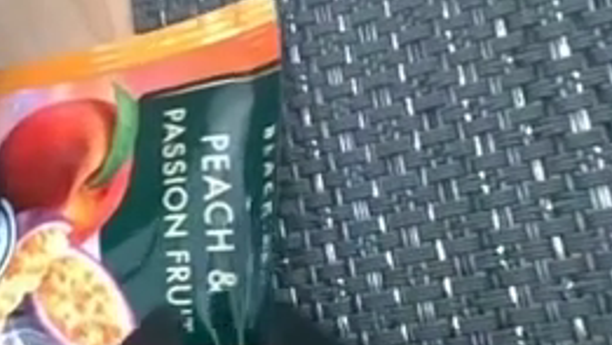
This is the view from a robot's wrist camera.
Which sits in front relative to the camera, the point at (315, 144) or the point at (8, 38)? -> point at (315, 144)
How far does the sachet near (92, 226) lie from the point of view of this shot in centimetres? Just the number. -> 12
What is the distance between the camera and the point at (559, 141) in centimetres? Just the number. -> 10
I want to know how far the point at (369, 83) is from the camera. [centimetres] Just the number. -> 11
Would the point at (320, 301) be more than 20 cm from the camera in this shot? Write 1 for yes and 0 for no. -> 0
